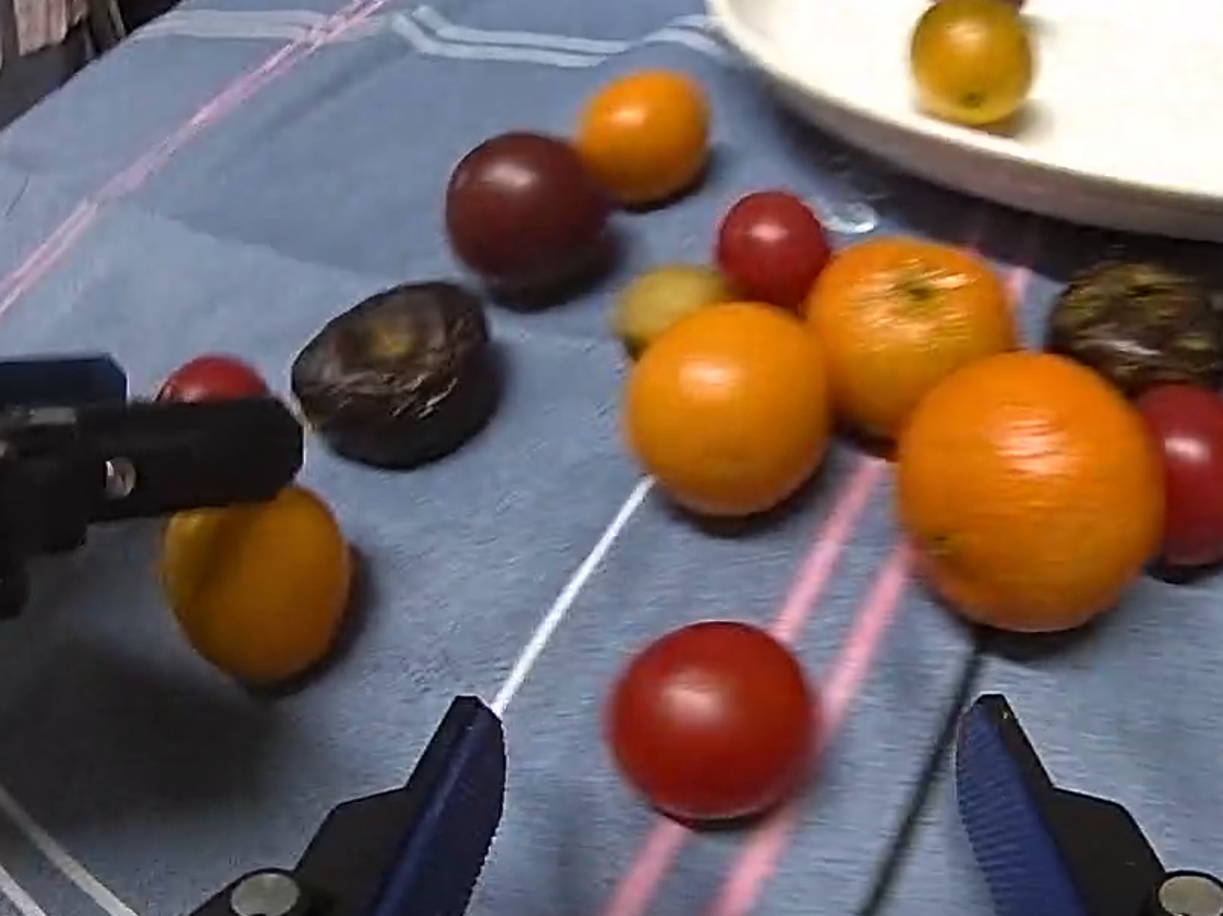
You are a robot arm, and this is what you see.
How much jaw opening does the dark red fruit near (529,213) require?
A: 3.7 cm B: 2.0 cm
A
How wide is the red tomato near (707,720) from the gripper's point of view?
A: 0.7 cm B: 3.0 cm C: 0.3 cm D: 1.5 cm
B
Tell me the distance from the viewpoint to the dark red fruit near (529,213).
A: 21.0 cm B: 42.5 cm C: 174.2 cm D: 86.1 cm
A
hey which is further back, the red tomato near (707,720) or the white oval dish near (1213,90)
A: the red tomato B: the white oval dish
B
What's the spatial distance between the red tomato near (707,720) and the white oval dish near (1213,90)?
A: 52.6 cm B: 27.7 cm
B
